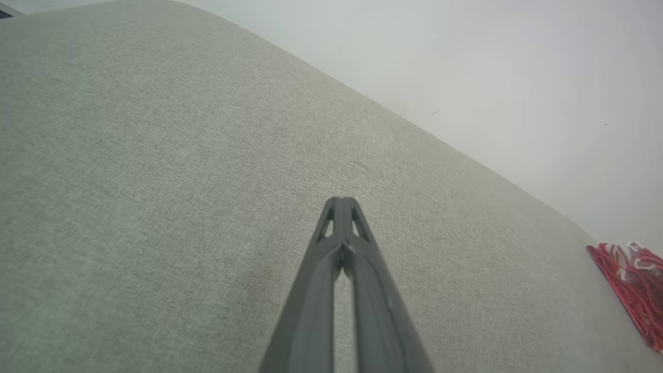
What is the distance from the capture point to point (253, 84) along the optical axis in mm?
273

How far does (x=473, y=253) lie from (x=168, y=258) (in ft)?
0.88

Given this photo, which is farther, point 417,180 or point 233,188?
point 417,180

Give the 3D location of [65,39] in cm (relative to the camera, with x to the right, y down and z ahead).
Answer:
(-24.1, -14.2, 20.3)

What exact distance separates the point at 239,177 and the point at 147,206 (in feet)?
0.20

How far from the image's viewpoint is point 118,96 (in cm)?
18.6

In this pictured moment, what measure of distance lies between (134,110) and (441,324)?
0.947ft

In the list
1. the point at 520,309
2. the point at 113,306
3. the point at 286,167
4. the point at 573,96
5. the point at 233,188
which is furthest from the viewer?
the point at 573,96

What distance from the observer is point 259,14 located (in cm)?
52.8

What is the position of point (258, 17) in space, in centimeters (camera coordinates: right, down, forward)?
(-16.3, -39.4, 53.2)

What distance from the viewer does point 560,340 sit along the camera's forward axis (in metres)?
0.24

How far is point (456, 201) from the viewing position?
0.30 metres

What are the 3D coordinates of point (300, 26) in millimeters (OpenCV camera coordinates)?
(-71, -375, 538)

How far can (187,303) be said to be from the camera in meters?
0.13

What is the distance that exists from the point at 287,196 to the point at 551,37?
66.9cm

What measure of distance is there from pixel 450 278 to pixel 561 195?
792 millimetres

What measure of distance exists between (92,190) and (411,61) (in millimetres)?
609

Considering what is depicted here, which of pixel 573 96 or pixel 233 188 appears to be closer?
pixel 233 188

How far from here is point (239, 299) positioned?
143 millimetres

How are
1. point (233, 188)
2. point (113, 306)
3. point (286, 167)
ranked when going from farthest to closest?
point (286, 167) → point (233, 188) → point (113, 306)

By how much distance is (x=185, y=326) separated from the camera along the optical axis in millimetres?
124

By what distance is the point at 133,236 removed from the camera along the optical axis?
136mm
